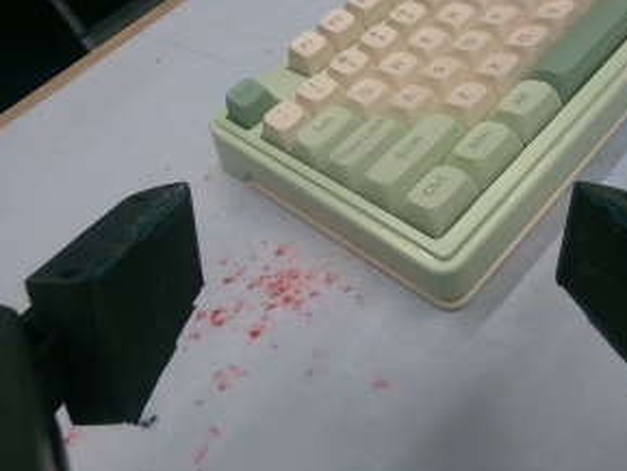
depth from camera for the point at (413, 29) The point at (413, 29) sits about 20.3 cm away.
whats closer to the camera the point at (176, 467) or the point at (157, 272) The point at (157, 272), I think.
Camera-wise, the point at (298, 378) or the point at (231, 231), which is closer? The point at (298, 378) is closer to the camera.
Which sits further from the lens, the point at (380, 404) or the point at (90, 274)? Probably the point at (380, 404).
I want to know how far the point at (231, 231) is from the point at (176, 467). Approximately 9.8 cm.
